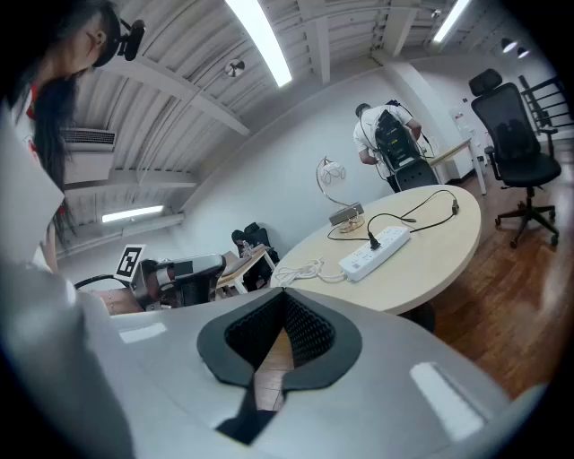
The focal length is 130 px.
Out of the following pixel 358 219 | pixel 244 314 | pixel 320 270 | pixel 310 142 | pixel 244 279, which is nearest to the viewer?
pixel 244 314

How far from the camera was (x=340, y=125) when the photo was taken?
1.729m

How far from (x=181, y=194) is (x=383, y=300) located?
12.345 ft

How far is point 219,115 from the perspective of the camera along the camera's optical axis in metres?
1.383

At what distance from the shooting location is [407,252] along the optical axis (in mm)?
249

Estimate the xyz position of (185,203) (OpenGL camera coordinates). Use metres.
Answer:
(-2.378, 0.533, -2.687)

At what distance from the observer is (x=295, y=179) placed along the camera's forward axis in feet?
6.728

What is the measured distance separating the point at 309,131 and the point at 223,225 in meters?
2.278

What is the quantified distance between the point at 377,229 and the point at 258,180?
2.080 m

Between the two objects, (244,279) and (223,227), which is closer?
(244,279)

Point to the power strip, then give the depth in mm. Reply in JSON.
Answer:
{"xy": [377, 250], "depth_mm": 295}

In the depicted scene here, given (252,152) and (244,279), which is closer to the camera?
(244,279)

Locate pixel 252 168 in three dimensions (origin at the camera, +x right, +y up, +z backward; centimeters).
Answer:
(-60.4, 98.5, -219.4)

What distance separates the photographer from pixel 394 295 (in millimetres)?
184

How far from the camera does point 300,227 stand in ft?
6.993

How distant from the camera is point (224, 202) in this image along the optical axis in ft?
7.981

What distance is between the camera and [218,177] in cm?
238.7

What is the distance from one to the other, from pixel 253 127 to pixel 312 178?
4.488ft

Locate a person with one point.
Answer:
(366, 134)
